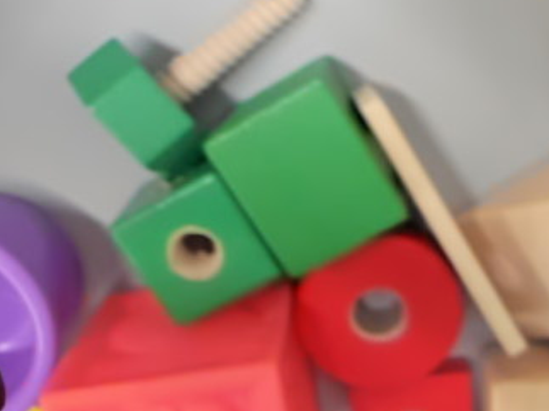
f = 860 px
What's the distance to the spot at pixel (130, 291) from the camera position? 25.6 centimeters.
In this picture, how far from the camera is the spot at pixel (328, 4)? 22.2 centimeters.
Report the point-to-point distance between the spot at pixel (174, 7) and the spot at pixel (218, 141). 4.4 centimeters.
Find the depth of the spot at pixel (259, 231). 21.5 centimeters.
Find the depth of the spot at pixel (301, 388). 23.1 centimeters.
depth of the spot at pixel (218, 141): 20.6 centimeters.
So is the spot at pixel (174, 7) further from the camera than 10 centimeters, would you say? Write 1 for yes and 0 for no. 1
